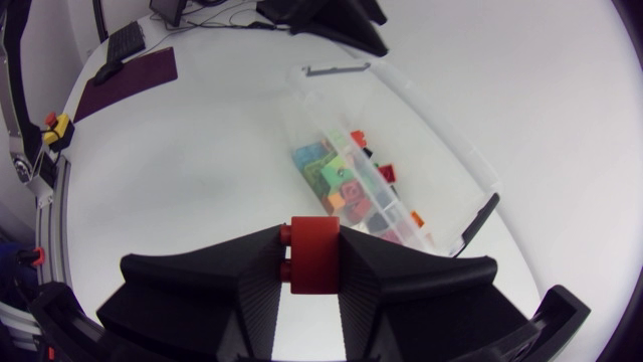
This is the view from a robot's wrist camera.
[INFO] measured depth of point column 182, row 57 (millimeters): 563
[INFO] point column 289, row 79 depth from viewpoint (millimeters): 265
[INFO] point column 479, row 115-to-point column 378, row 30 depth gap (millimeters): 165
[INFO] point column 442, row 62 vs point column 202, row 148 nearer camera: point column 202, row 148
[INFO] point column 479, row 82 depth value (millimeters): 399
